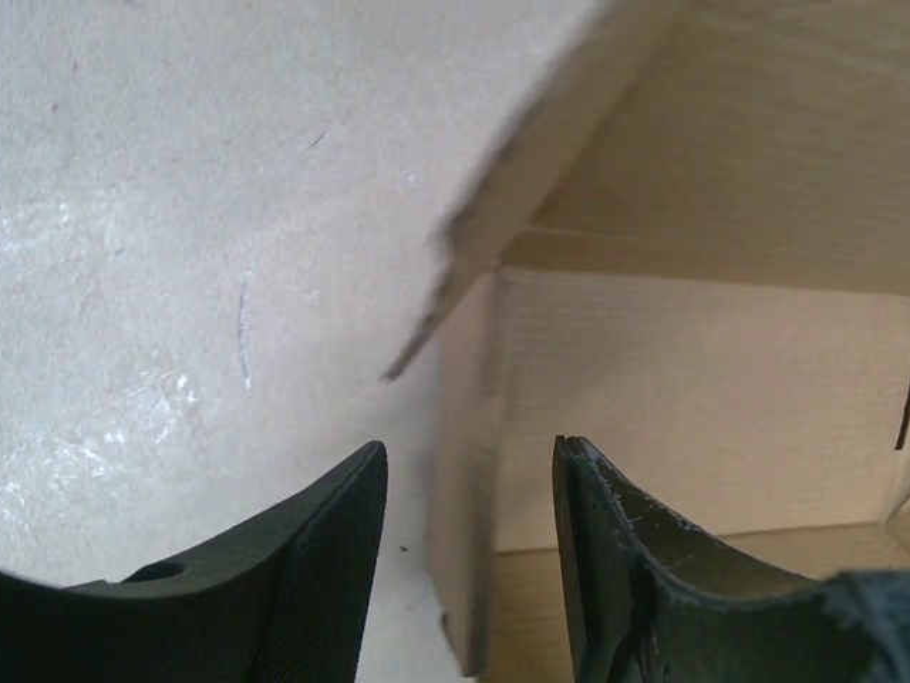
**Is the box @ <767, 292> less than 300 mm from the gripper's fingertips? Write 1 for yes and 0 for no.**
1

